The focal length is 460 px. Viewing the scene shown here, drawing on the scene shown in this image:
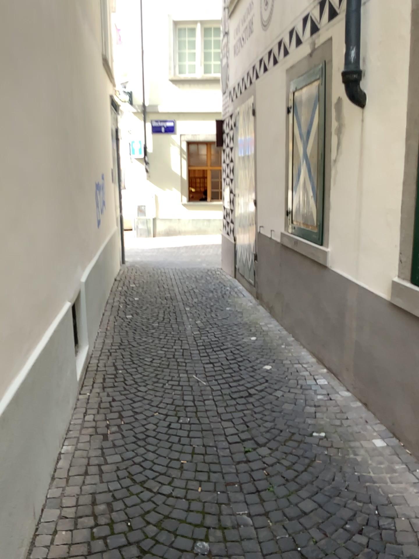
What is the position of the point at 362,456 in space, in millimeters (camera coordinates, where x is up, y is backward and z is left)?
(-1097, -2766, -921)

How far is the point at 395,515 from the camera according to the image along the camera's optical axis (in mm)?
2277

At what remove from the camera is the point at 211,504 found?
2.39 m

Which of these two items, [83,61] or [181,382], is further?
[83,61]

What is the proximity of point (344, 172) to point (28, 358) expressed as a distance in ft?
8.67

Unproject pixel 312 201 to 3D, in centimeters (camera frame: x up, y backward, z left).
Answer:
(68, -432, -97)

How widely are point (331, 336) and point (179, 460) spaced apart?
1.80 meters

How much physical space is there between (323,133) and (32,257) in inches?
107

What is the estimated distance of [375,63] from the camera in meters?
2.93

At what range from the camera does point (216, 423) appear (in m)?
3.23

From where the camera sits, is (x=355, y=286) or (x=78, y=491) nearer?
(x=78, y=491)

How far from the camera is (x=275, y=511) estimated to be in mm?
2354

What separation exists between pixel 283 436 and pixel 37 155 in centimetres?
228

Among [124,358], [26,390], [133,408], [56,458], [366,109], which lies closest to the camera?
[26,390]

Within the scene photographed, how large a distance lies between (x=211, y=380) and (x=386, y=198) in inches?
80.8

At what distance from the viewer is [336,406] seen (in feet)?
11.1

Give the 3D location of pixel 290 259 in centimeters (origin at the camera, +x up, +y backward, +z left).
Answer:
(14, -489, -87)

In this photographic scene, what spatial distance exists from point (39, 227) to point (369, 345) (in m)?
2.30

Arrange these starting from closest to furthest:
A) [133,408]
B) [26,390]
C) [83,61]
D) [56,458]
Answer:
1. [26,390]
2. [56,458]
3. [133,408]
4. [83,61]

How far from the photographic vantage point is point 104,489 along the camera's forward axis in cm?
246

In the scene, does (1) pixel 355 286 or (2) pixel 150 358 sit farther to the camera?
(2) pixel 150 358

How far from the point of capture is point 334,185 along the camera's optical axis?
12.4 ft

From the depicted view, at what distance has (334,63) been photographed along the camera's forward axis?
3.53 metres
